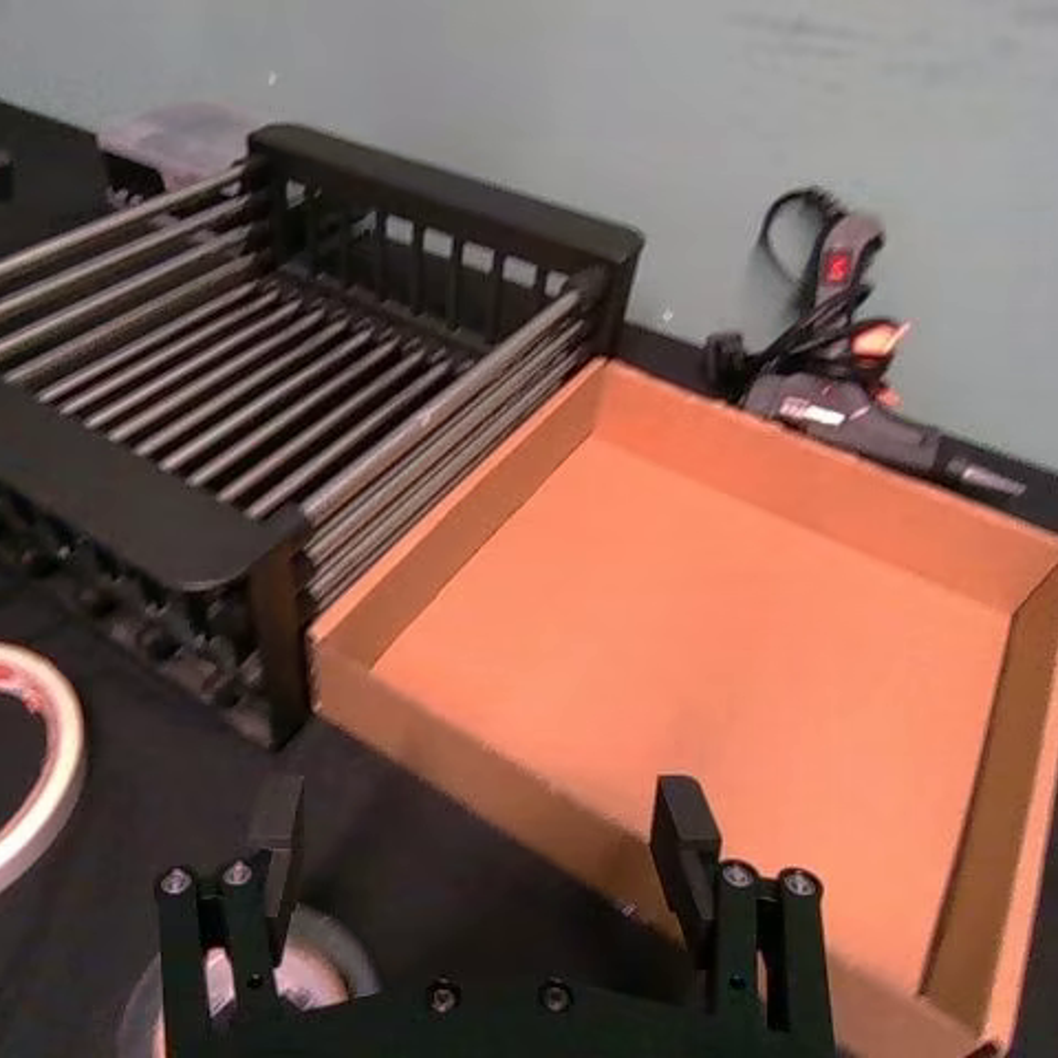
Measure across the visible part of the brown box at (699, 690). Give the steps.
Actual size ≈ 20.4 cm
Edges: (381, 560), (1048, 832)
Apparent size = √((1048 − 381)² + (832 − 560)²) = 720 px
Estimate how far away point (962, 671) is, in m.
0.318
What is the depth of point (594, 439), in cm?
40.8
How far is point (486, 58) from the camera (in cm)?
46.3
